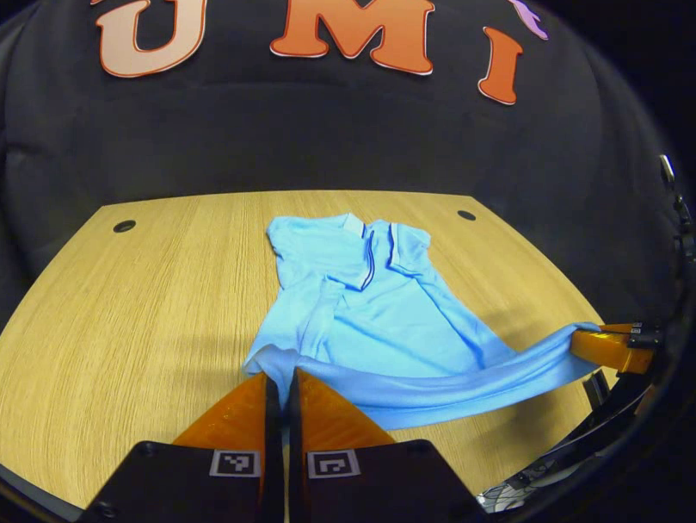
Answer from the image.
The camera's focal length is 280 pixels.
Order pixel (134, 134) and pixel (156, 346) by distance to the camera: which is closest?
Pixel (156, 346)
How far would I have to move to get from pixel (290, 224) to pixel (492, 182) in a straight line, in inches?
27.5 in
What's the camera's distance to pixel (492, 182), in inches?
31.0 in
